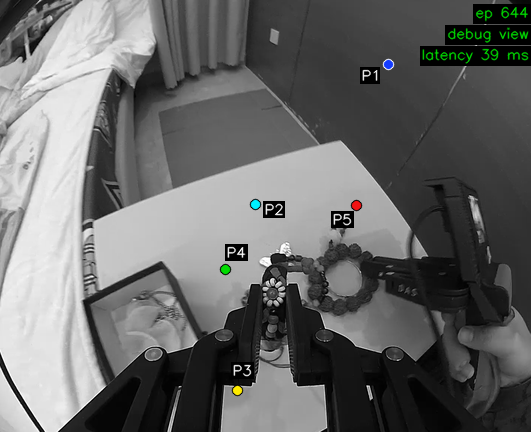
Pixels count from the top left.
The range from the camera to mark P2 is 31.2 cm.
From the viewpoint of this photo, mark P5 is 32.4 cm away.
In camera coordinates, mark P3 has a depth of 18.8 cm.
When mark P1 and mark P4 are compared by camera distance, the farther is mark P1.
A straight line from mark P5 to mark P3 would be 29.2 cm long.
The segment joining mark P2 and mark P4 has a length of 9.9 cm.
